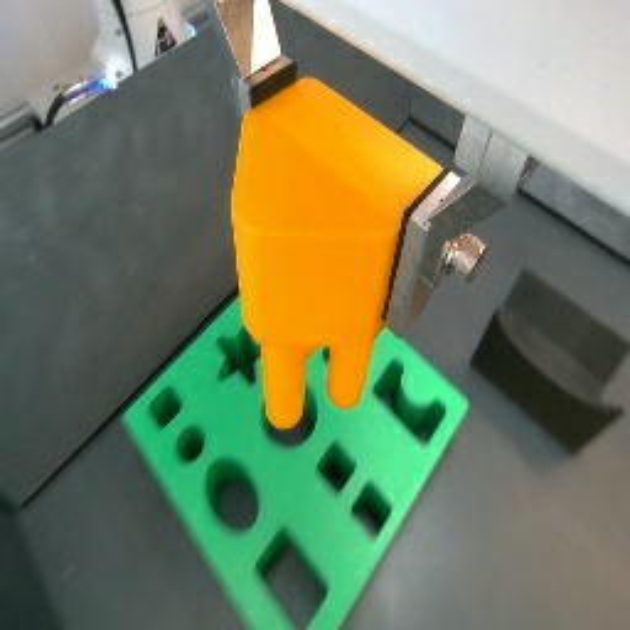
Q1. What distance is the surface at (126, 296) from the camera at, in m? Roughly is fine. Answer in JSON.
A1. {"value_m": 0.39}

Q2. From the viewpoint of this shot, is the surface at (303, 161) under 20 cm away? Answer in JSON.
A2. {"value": true}

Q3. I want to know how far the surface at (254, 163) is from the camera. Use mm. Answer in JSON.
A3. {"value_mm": 117}

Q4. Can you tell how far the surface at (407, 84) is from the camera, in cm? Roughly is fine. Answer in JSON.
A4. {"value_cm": 58}

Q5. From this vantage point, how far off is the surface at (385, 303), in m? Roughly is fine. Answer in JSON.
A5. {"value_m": 0.12}

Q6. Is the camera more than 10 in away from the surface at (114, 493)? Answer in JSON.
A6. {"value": true}

